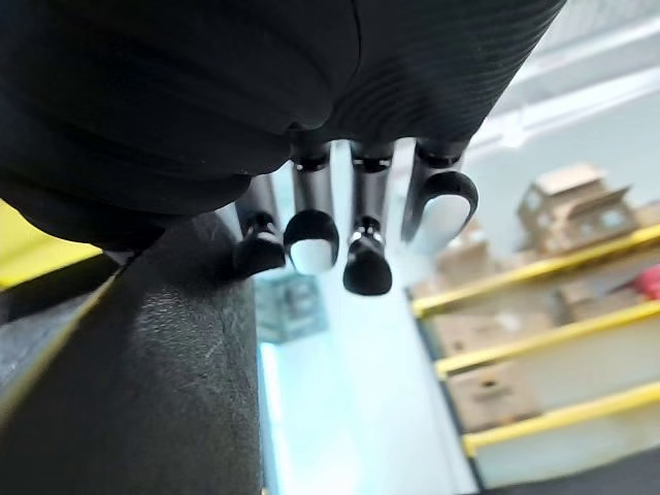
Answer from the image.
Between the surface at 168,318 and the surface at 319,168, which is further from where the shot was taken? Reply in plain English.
The surface at 319,168 is the more distant one.

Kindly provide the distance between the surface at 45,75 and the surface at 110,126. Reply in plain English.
1.0 cm

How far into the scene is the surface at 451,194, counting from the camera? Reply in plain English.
Estimated at 9.2 cm.

